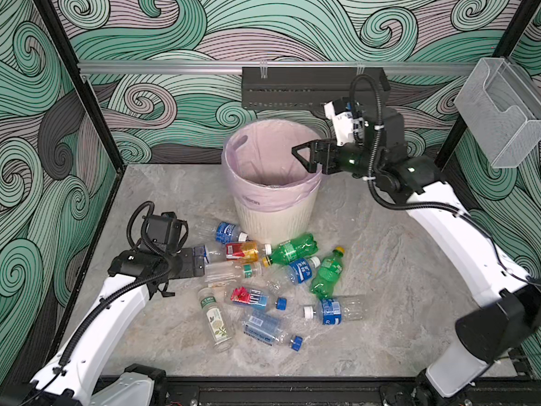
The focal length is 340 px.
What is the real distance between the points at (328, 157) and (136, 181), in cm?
79.4
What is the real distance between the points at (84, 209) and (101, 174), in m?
0.157
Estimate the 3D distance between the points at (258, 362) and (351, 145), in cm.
55.6
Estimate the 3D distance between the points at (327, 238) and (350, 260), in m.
0.098
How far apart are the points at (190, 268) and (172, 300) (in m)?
0.238
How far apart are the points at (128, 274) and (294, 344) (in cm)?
45.0
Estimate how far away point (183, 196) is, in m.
1.150
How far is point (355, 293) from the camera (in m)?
0.924
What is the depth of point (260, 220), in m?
0.890
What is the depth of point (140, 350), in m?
0.829
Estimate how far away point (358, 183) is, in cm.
118.7
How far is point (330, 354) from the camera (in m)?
0.821
